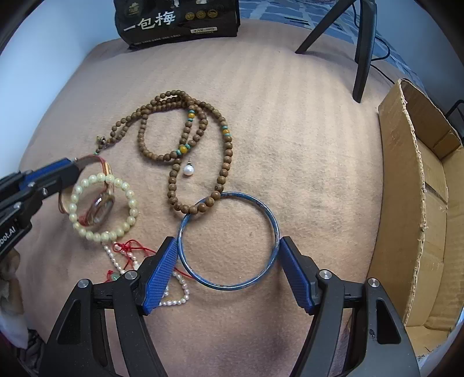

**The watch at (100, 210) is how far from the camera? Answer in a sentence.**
The camera depth at the watch at (100, 210) is 11.6 centimeters.

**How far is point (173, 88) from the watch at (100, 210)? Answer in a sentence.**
The distance of point (173, 88) from the watch at (100, 210) is about 16.1 centimeters.

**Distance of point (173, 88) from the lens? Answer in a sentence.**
The distance between the camera and point (173, 88) comes out to 18.4 centimeters.

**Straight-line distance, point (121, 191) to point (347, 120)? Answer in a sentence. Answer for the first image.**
The Euclidean distance from point (121, 191) to point (347, 120) measures 24.3 centimeters.

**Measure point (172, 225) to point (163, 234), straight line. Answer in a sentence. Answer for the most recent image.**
The distance of point (172, 225) from point (163, 234) is about 1.0 centimeters.

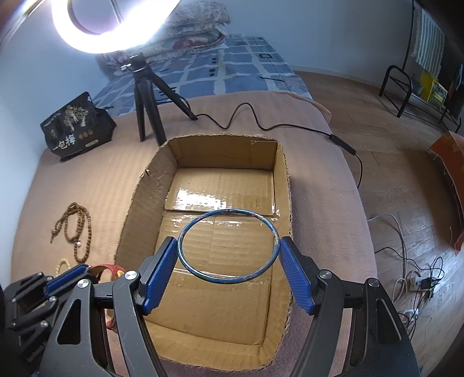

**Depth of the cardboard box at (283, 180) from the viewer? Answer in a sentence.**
From where the picture was taken, the cardboard box at (283, 180) is about 20.2 centimeters away.

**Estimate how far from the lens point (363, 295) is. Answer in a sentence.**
The distance between the lens and point (363, 295) is 5.8 centimeters.

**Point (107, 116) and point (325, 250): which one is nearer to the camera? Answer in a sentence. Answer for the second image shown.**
Measured from the camera, the closer of point (107, 116) and point (325, 250) is point (325, 250).

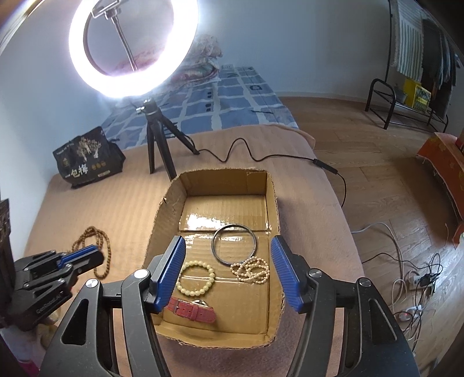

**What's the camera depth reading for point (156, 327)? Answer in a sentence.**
The distance between the lens and point (156, 327) is 17.2 centimeters.

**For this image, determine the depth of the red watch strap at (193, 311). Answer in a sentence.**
The estimated depth of the red watch strap at (193, 311) from the camera is 16.7 centimeters.

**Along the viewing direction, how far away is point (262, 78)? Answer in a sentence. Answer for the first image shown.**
The distance between the camera and point (262, 78) comes out to 17.7 centimeters.

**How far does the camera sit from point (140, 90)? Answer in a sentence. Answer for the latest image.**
Point (140, 90) has a depth from the camera of 24.4 centimeters.

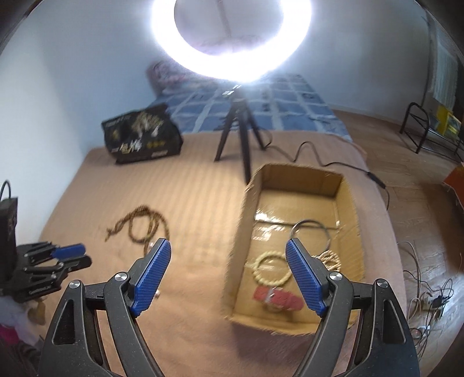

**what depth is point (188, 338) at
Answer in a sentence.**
The estimated depth of point (188, 338) from the camera is 19.1 centimeters.

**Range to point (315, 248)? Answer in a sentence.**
The depth of point (315, 248) is 25.8 centimeters.

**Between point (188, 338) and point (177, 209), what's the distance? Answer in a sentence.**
Measured in 3D, the distance from point (188, 338) to point (177, 209) is 25.1 centimeters.

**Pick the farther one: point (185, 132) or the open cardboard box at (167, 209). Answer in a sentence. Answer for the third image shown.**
Measured from the camera, the farther of point (185, 132) and the open cardboard box at (167, 209) is point (185, 132).

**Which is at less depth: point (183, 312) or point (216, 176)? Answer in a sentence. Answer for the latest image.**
Measured from the camera, the closer of point (183, 312) and point (216, 176) is point (183, 312).

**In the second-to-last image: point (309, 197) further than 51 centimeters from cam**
No.

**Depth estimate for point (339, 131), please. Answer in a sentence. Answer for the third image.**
Seen from the camera, point (339, 131) lies at a depth of 100.1 centimeters.

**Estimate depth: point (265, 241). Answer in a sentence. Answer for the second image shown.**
The distance from the camera to point (265, 241) is 21.2 centimeters.

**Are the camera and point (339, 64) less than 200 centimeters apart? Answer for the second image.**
Yes.

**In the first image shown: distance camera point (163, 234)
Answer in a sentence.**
Point (163, 234) has a depth from the camera of 13.1 centimeters.

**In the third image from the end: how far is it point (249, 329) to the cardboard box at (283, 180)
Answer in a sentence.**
The estimated distance from the cardboard box at (283, 180) to point (249, 329) is 17.9 centimeters.

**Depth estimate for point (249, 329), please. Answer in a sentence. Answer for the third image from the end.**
The depth of point (249, 329) is 15.7 centimeters.

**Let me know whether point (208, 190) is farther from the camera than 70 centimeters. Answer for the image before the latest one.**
No.

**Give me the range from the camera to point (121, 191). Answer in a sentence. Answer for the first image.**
Along the camera's viewing axis, point (121, 191) is 14.6 centimeters out.

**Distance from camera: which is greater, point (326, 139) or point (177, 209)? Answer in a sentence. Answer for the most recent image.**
Of point (326, 139) and point (177, 209), the more distant from the viewpoint is point (326, 139).

